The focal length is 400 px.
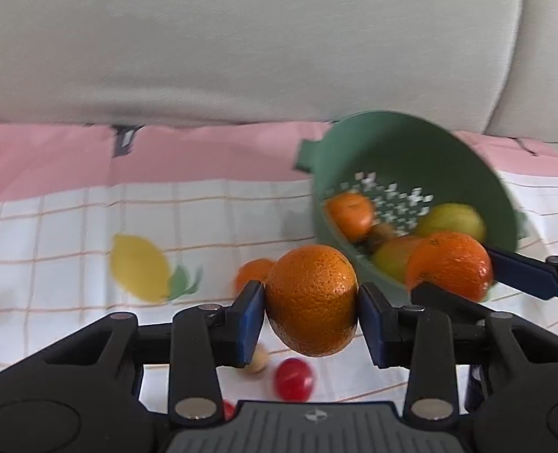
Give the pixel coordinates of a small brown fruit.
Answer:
(257, 361)

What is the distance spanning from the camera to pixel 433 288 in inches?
7.03

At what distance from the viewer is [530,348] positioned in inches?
3.04

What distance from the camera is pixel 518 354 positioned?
7.1 cm

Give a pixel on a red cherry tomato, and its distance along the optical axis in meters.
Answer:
(294,377), 0.275 meters

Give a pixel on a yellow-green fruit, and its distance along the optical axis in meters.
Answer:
(453, 221), 0.336 meters

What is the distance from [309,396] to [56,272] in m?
0.227

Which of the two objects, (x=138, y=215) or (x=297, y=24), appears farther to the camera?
(x=297, y=24)

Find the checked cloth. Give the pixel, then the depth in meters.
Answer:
[43,235], 0.320 meters

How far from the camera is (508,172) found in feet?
1.600

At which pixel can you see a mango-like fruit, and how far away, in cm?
[391,256], 31.4 cm

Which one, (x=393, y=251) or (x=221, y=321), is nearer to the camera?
(x=221, y=321)

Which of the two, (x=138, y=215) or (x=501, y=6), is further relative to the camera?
(x=501, y=6)

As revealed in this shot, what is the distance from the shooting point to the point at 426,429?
5.8 cm

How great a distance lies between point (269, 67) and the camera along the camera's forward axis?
17.33 inches

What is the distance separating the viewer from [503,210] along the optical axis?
13.34 inches

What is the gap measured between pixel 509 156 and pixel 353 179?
28.2cm

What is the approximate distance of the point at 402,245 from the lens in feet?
1.033

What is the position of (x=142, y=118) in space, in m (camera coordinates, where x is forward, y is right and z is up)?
(0.440, -0.162, 0.123)

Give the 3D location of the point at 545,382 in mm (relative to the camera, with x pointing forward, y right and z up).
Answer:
(58, 48, -30)

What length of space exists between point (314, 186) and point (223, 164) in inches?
5.32

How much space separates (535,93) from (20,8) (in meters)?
0.762
